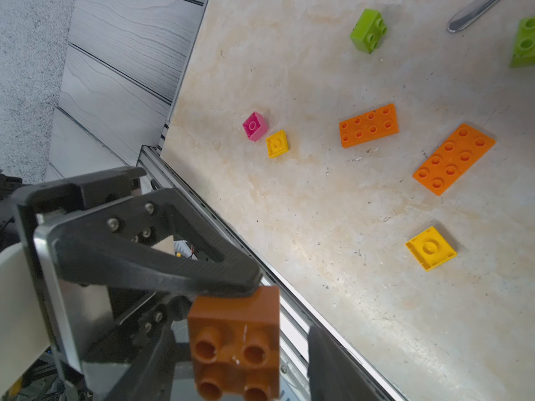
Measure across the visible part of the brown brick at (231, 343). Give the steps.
True size ≈ 2.9 cm
Edge pixels: (190, 344), (279, 343)
Size in the image = √((279 − 190)² + (344 − 343)²) = 89 px
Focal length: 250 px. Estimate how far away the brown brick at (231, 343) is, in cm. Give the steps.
Depth = focal length × true size / size in the image = 250 × 2.9 / 89 = 8.1 cm
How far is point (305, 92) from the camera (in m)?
0.376
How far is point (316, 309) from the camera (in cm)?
34.4
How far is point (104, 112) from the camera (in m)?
0.581
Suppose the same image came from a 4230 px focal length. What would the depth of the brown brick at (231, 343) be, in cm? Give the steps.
Depth = focal length × true size / size in the image = 4230 × 2.9 / 89 = 137.8 cm
